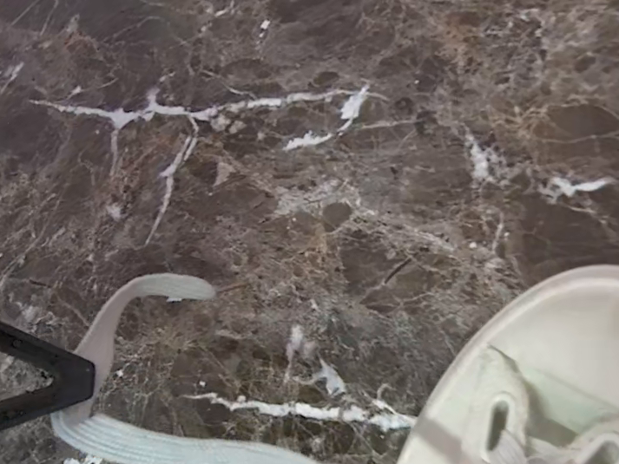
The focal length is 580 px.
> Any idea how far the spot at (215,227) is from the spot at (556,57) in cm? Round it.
Approx. 20cm.
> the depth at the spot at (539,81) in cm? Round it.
Approx. 30cm.
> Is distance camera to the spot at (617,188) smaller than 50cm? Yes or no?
Yes.
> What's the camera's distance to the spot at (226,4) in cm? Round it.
Approx. 43cm.
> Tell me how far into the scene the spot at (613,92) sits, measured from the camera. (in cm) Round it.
Approx. 27cm.
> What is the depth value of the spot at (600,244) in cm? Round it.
Approx. 25cm.
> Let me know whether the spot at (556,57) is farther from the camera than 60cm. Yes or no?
No.
